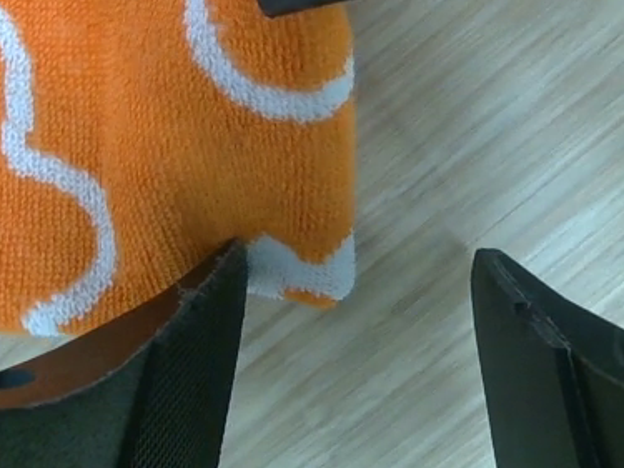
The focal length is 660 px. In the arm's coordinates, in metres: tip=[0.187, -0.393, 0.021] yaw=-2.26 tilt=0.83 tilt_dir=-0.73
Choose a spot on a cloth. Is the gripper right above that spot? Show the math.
Cloth: pixel (80, 110)
Spot straight below the gripper: (363, 259)
Offset right in the picture ≈ -0.062 m
Offset up in the picture ≈ 0.034 m
Picture right, in the arm's axes = (cos(yaw), sin(yaw)) = (cos(-2.26), sin(-2.26)) = (-0.636, -0.772)
Picture up, in the arm's axes = (-sin(yaw), cos(yaw)) = (0.772, -0.636)
Move = offset right · picture right + offset up · picture up = -0.062 · (-0.636, -0.772) + 0.034 · (0.772, -0.636) = (0.066, 0.026) m
Target = tip + move = (0.187, -0.393) + (0.066, 0.026) = (0.253, -0.367) m
Length of the move = √(0.066² + 0.026²) = 0.071 m
Lined up (within 0.02 m)? 0.071 ≥ 0.02, so no
